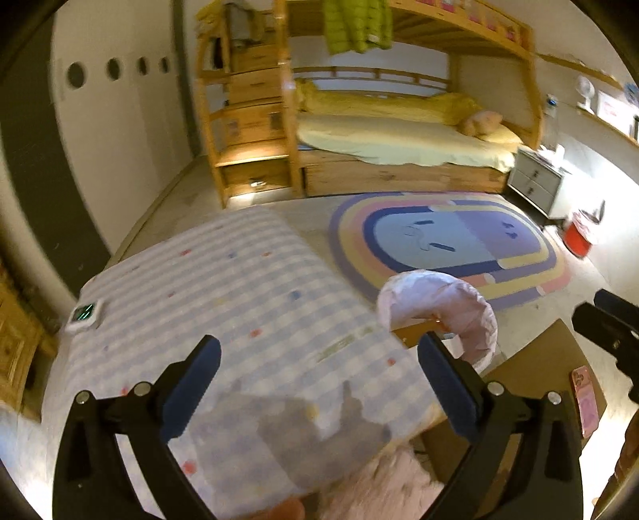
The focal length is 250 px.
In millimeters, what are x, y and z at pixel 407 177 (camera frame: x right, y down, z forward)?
(527, -558, 1320)

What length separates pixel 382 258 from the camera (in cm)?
98.4

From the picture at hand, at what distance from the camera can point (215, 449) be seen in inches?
6.76

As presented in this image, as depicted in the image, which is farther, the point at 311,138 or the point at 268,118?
the point at 268,118

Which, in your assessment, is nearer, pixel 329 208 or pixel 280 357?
pixel 280 357

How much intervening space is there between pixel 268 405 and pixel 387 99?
2708mm

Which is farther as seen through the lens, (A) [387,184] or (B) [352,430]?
(A) [387,184]

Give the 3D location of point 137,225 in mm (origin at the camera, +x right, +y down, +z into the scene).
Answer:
(-1175, -296, 1259)

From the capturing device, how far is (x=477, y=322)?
45.5cm

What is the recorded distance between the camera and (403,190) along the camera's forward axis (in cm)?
138.3

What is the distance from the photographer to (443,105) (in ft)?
6.202

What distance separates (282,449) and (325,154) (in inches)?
50.82

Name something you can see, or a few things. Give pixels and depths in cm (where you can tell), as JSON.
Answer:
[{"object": "checked table", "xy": [224, 304], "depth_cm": 30.2}, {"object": "pink phone", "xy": [585, 396]}]

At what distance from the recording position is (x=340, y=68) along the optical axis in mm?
1865

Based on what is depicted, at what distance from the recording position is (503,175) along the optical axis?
4.329 feet

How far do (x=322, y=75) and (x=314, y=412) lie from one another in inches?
107.18

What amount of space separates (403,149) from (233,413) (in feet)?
4.570

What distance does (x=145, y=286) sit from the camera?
332 millimetres
